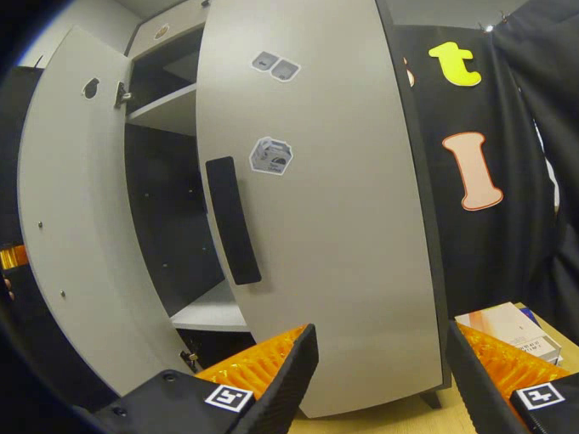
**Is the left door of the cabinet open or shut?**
The left door is open.

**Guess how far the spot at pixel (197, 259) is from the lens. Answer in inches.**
27.9

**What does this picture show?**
A pale cabinet with one door open and some shelves inside stands beside a black curtain with colourful letters on it, with orange-padded gripper fingers in the foreground.

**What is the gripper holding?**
The gripper does not appear to be holding anything.

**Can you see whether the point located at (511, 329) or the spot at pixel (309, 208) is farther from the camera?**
point located at (511, 329)

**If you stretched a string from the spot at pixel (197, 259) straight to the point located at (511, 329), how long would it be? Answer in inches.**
32.0

